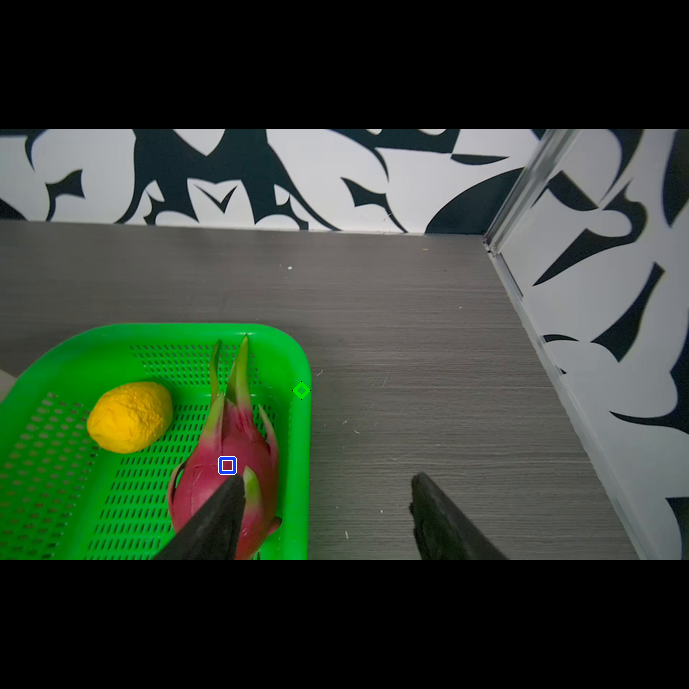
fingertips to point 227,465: 13 centimeters
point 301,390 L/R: Left
